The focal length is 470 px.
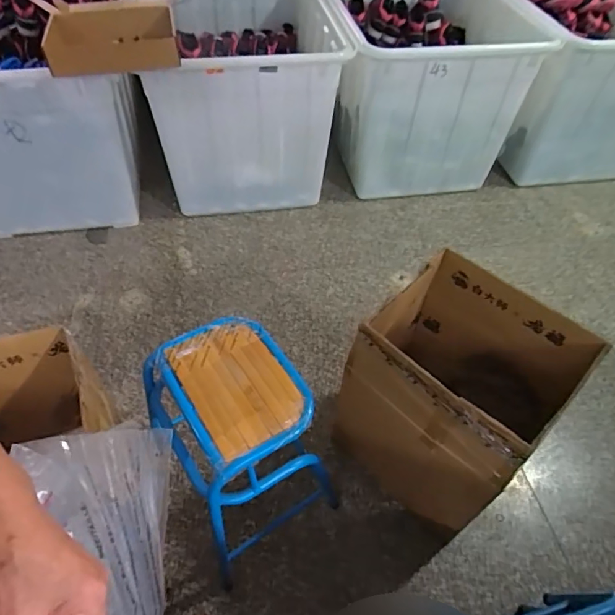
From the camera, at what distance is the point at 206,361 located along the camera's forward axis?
3.075ft

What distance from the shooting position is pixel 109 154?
66.19 inches

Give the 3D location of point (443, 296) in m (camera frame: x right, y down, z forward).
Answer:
(0.334, -0.028, 1.163)

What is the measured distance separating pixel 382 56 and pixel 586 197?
1.129 metres

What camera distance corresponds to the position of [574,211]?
6.427ft

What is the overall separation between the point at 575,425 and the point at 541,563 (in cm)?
40.8

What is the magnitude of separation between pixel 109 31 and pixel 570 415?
1773mm

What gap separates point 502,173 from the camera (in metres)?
2.072

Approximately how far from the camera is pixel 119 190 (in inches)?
70.08

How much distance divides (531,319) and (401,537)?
2.036 ft

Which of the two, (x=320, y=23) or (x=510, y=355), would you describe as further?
(x=320, y=23)

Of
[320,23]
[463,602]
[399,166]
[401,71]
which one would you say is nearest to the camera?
[463,602]

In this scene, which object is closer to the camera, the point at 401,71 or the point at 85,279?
the point at 401,71

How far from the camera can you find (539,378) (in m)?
1.113

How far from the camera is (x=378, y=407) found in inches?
41.56

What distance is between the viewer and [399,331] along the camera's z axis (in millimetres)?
1336

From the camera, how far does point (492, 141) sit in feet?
6.138

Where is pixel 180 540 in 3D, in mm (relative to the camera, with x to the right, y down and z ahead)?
(-319, 586, 1167)

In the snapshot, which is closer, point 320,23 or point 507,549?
point 507,549

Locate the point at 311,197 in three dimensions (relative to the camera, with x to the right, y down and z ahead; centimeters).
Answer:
(1.6, -45.6, 195.4)

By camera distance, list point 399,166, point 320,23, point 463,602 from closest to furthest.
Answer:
point 463,602 < point 320,23 < point 399,166

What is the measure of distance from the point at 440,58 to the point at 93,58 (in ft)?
3.523

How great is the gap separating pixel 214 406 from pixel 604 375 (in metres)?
1.228
